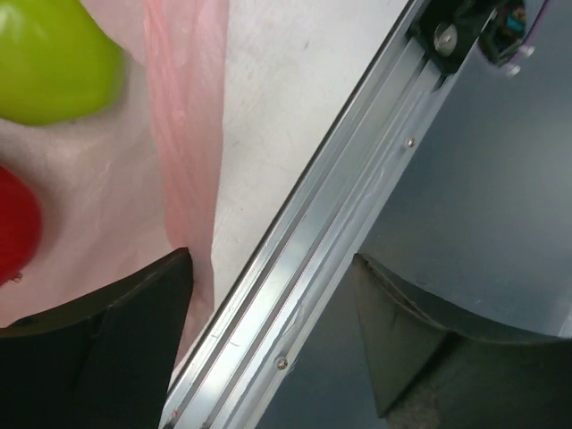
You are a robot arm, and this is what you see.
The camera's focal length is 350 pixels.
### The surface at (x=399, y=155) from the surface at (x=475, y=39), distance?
Approximately 145mm.

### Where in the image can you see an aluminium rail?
(x=313, y=241)

